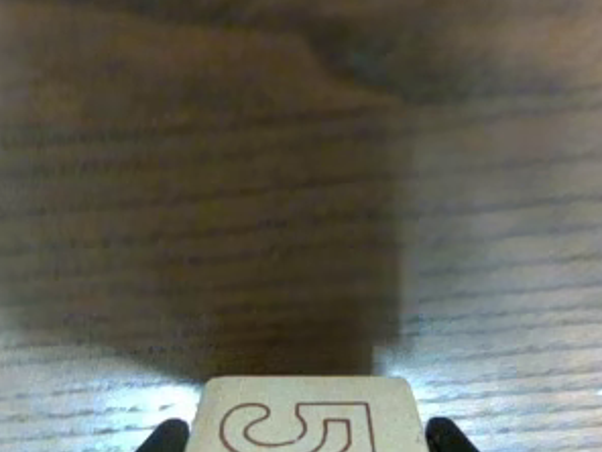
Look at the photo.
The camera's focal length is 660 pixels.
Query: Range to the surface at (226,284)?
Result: 10.4 cm
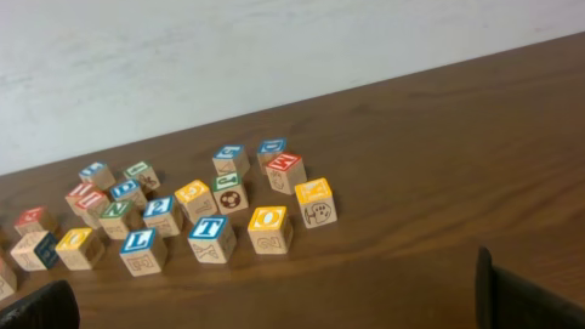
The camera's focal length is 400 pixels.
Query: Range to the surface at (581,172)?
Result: 35.1 cm
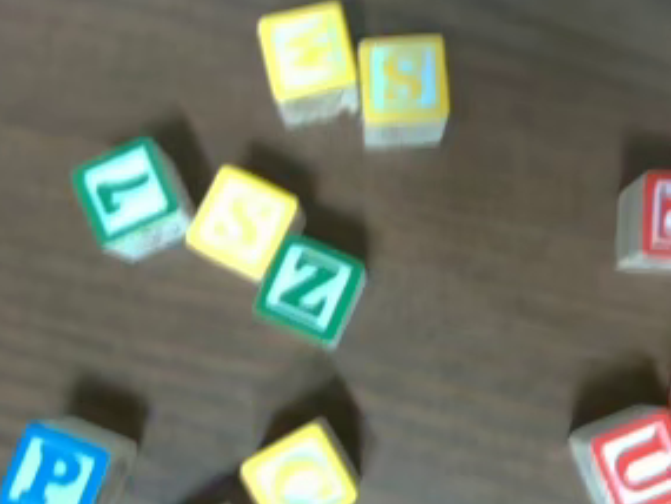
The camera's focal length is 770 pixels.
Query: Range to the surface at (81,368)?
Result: 29.3 cm
